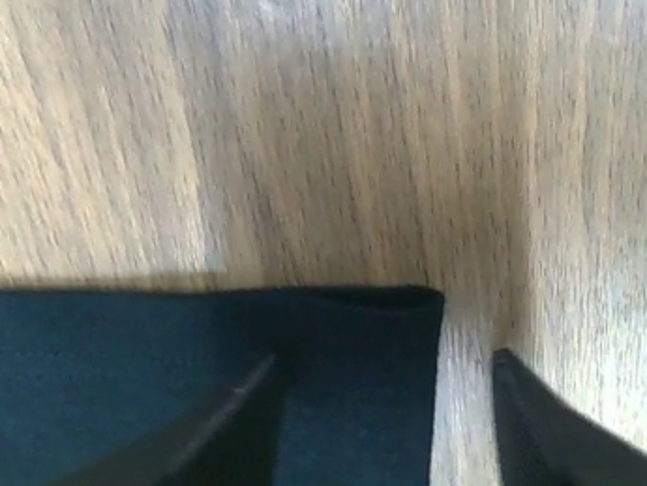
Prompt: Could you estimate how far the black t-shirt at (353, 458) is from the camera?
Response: 15.9 centimeters

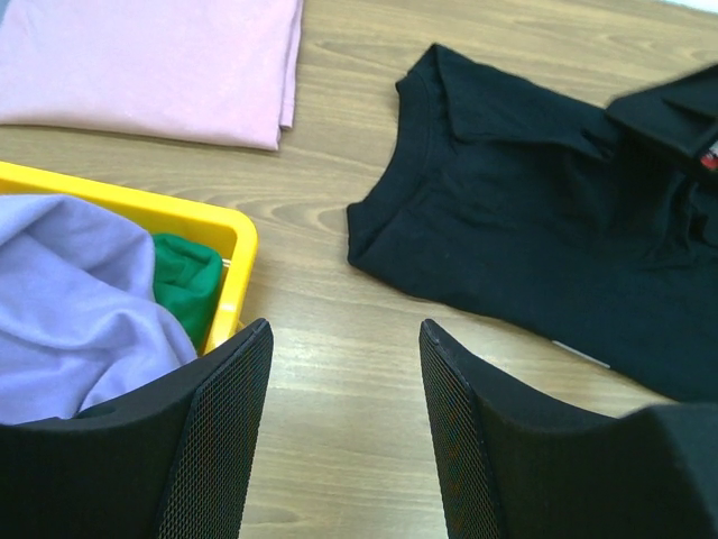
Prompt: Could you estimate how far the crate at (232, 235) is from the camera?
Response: 27.4 centimeters

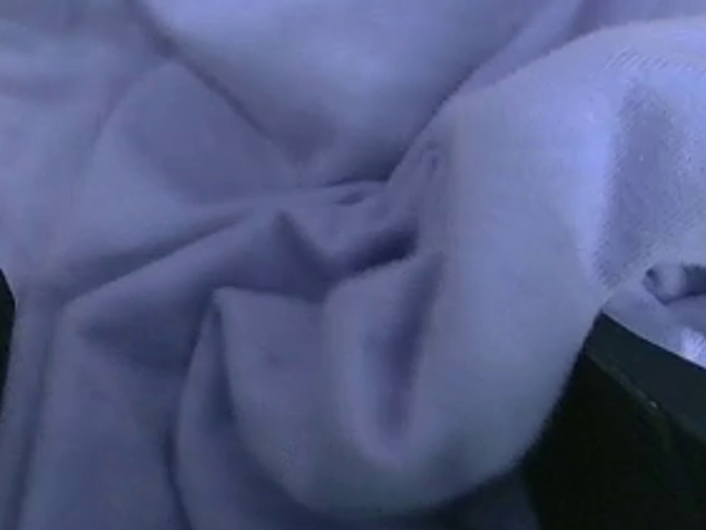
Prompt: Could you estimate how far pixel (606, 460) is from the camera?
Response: 10.4 centimeters

